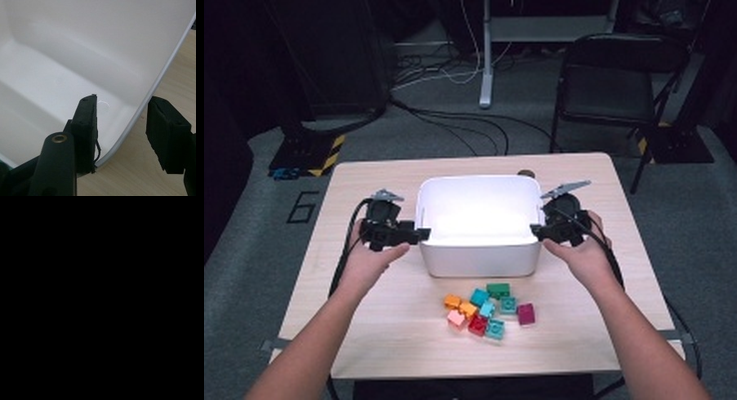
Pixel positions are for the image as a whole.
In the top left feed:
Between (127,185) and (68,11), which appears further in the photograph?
(68,11)

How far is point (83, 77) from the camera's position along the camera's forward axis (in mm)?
262

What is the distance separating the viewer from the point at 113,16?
0.222m

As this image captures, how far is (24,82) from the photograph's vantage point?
266 millimetres

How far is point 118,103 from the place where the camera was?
9.63 inches

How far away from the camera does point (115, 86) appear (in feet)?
0.826

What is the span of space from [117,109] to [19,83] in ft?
0.485

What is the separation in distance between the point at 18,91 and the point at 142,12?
19.6cm

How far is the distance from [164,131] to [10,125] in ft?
0.691

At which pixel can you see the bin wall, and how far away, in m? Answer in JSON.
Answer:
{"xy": [57, 42], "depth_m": 0.285}

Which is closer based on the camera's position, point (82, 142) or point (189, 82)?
point (82, 142)

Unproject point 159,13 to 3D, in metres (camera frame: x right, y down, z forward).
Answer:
(0.067, -0.092, 0.188)

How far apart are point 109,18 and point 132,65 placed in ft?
0.229

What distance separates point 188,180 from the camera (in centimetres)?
6.8

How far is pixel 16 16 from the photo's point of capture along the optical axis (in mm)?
278

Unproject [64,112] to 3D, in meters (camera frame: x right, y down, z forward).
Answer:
(-0.044, 0.019, 0.242)

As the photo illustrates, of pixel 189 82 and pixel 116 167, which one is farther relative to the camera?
pixel 189 82

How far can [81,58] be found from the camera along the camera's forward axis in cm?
27.1
